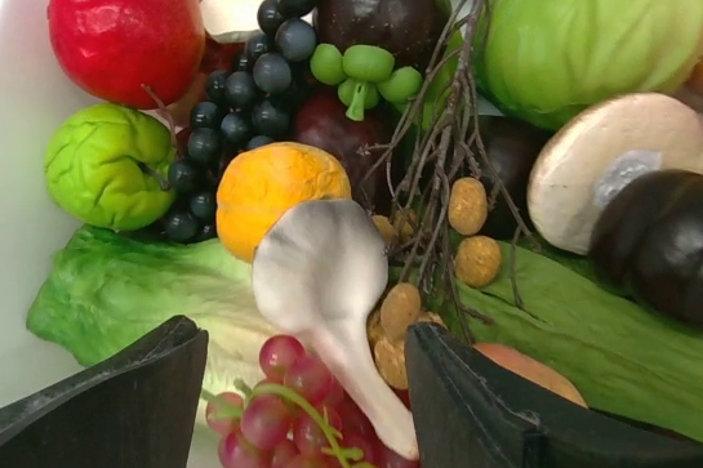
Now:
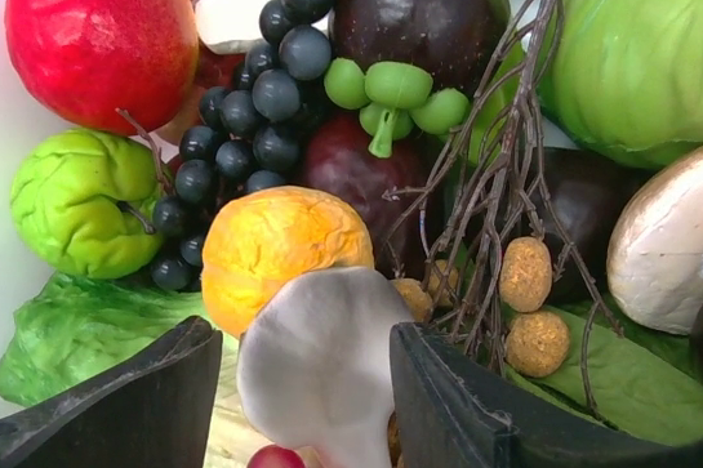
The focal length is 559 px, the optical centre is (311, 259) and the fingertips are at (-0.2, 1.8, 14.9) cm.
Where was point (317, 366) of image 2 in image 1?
[313, 270]
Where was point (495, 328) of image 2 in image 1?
[445, 248]
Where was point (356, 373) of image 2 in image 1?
[343, 280]
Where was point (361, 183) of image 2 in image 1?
[340, 144]
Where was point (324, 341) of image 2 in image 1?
[318, 251]
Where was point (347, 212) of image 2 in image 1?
[331, 159]
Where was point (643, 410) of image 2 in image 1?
[556, 306]
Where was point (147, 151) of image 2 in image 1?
[160, 124]
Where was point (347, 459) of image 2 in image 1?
[337, 343]
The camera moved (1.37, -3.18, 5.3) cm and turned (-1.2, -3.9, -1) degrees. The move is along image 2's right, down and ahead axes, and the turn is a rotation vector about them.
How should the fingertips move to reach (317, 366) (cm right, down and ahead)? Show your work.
In image 1: (313, 270)
Lens distortion: small
With the camera's turn undone = (313, 270) rotated by (1.2, 3.9, 1) degrees = (351, 259)
Disparity in y = 259 - 366 = -107 px
Pixels from centre = 259 - 259 = 0 px
Depth = (focal length * move down - pixels from centre * move ahead) / disparity = (559 * (-3.18) - 0 * 5.3) / (-107) = (-1777.62 - 0) / (-107) = -1777.62 / (-107) = 16.6 cm
Right of the camera = (x - centre x) * depth / focal length = (317 - 311) * 16.6 / 559 = 0.2 cm
Down from the camera = (y - centre y) * depth / focal length = (366 - 259) * 16.6 / 559 = 3.2 cm
Offset = (right, down, depth) - fingertips = (0.2, 3.2, 16.6) - (-0.2, 1.8, 14.9) = (0.4, 1.4, 1.7) cm
Is that point where the fingertips would close? no
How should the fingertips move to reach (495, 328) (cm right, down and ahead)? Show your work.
In image 1: (445, 248)
Lens distortion: small
With the camera's turn undone = (445, 248) rotated by (1.2, 3.9, 1) degrees = (486, 239)
Disparity in y = 239 - 328 = -89 px
Pixels from centre = 239 - 259 = -20 px
Depth = (focal length * move down - pixels from centre * move ahead) / disparity = (559 * (-3.18) - (-20) * 5.3) / (-89) = (-1777.62 - (-106)) / (-89) = -1671.62 / (-89) = 18.8 cm
Right of the camera = (x - centre x) * depth / focal length = (495 - 311) * 18.8 / 559 = 6.2 cm
Down from the camera = (y - centre y) * depth / focal length = (328 - 259) * 18.8 / 559 = 2.3 cm
Offset = (right, down, depth) - fingertips = (6.2, 2.3, 18.8) - (-0.2, 1.8, 14.9) = (6.4, 0.5, 3.9) cm
Is that point where the fingertips would close? no
